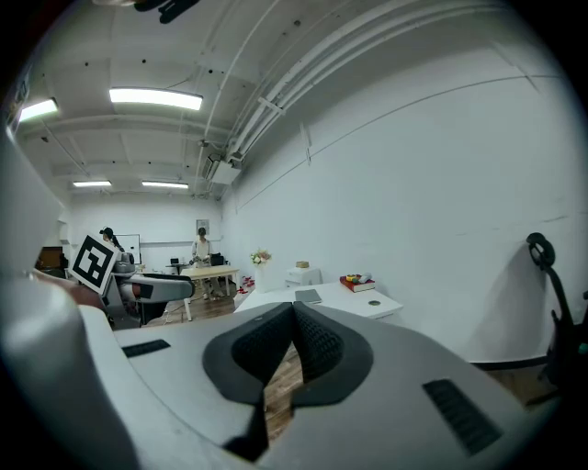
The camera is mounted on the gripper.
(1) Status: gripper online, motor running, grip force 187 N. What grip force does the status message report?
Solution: 187 N
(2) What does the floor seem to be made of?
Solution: The floor seems to be made of wood or wood-look planks.
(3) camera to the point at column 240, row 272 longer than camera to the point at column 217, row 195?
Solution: nope
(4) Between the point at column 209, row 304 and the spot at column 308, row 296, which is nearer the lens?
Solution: spot at column 308, row 296
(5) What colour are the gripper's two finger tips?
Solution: Black
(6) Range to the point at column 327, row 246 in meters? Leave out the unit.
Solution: 1.45
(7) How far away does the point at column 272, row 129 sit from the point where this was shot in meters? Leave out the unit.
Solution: 2.34
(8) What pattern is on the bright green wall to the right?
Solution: The wall on the right is plain white, not bright green.
